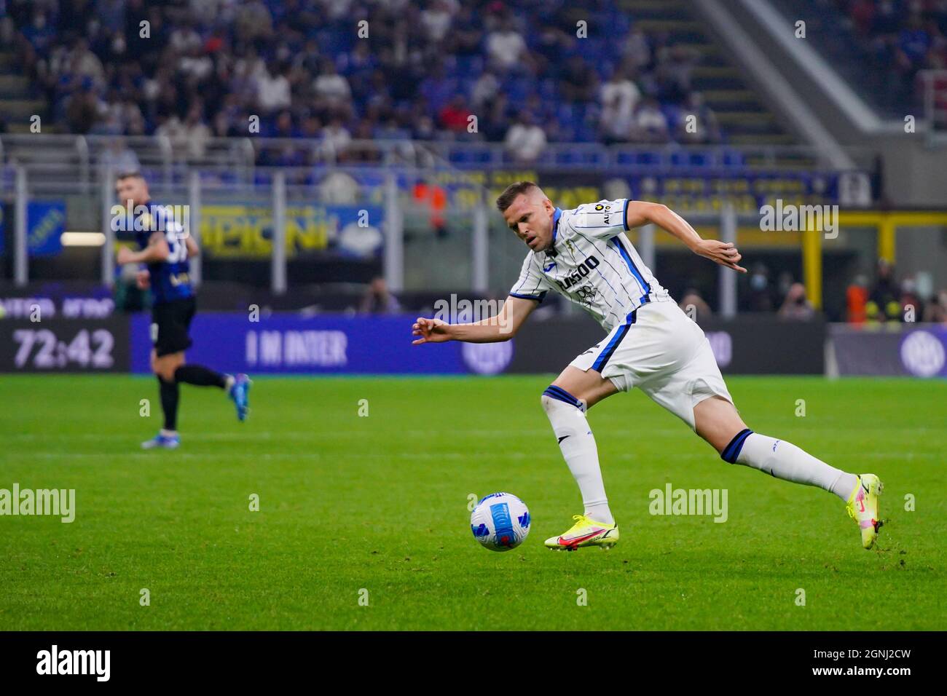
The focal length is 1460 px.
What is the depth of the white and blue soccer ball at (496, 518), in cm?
719.5
